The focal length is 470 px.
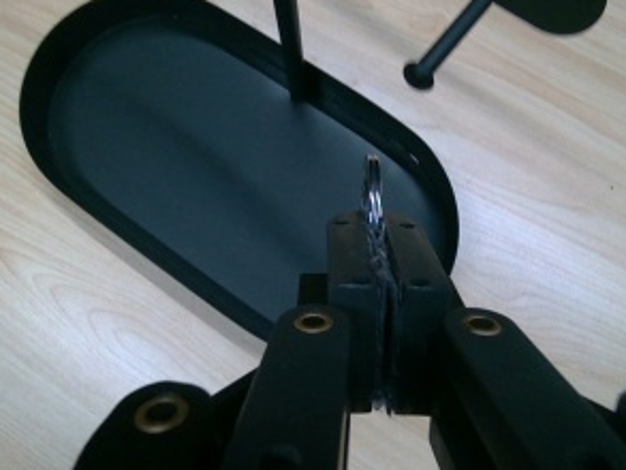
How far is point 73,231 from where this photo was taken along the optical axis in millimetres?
310

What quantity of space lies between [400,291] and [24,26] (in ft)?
1.249

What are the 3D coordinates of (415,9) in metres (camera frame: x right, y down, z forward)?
(0.074, -0.163, 0.332)

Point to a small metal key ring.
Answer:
(372, 206)

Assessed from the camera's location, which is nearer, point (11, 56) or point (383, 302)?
point (383, 302)

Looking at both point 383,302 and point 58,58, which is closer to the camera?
point 383,302

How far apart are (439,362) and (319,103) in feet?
0.869

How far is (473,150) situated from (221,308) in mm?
193

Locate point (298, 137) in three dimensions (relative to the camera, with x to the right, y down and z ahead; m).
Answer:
(-0.010, -0.066, 0.315)

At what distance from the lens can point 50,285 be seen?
0.304 metres

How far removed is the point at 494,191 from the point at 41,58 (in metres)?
0.311

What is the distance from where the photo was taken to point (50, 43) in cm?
31.2

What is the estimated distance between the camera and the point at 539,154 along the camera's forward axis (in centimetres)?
30.3

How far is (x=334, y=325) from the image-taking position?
0.074 meters

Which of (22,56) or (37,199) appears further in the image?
(22,56)

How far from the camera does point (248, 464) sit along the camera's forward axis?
49 mm

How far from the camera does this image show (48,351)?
0.296m

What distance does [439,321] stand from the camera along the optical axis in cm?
7.8
